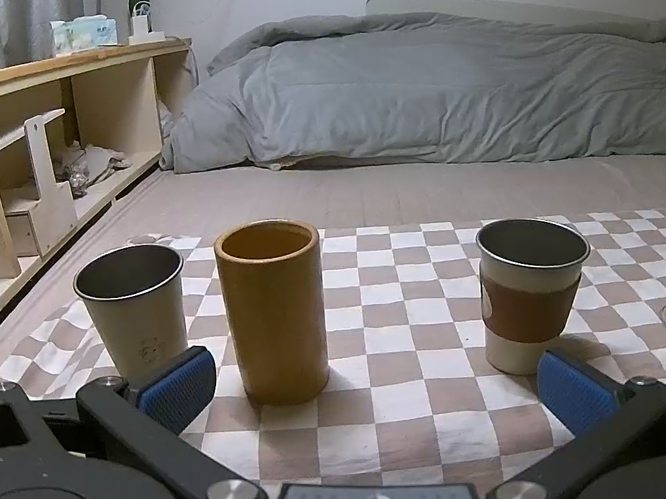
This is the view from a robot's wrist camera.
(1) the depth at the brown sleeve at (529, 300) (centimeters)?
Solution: approx. 32.9 centimeters
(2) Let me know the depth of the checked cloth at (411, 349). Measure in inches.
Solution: approx. 15.8 inches
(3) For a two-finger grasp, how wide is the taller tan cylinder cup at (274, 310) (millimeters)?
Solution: approx. 68 millimeters
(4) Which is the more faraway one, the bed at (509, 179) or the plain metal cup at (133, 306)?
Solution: the bed
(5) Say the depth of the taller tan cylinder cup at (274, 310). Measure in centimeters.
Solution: approx. 31.0 centimeters
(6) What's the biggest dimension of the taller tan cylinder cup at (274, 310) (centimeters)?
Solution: approx. 13.8 centimeters
